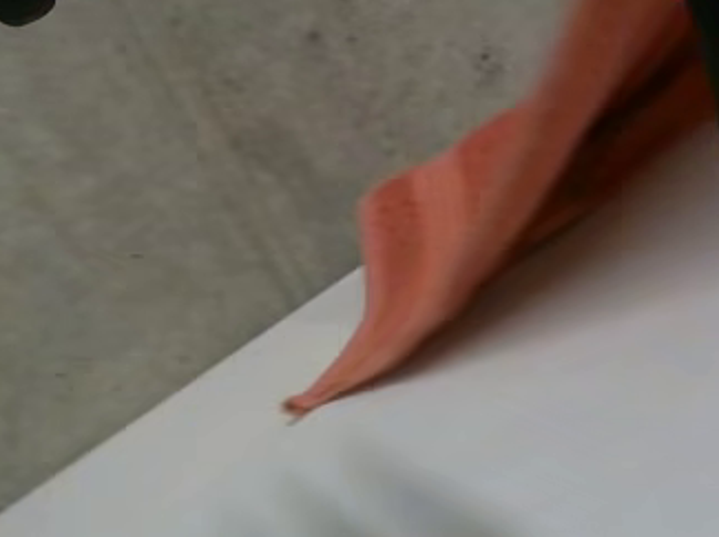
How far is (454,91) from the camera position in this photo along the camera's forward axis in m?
0.636

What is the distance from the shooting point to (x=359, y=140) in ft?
1.994

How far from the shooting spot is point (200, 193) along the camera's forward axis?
56.5cm

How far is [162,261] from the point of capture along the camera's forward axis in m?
0.558

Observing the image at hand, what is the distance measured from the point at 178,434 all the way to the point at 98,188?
161 millimetres

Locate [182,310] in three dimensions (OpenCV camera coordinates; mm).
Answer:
(-115, 27, 566)

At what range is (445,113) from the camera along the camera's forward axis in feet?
2.081

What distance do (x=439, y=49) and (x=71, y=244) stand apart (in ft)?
0.960

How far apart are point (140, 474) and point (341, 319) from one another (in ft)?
0.491

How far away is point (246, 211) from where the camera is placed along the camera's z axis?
1.897 feet

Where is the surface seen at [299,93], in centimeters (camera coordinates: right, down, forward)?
(-4.1, -12.0, 58.8)

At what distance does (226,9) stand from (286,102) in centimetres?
7.3

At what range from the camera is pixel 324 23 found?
591 millimetres

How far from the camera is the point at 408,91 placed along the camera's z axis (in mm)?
620

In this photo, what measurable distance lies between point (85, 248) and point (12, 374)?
8.8 centimetres

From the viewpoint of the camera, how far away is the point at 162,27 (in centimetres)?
54.6

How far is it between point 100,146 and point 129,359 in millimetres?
136

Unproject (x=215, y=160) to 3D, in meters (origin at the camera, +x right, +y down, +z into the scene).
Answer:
(-0.095, -0.072, 0.567)
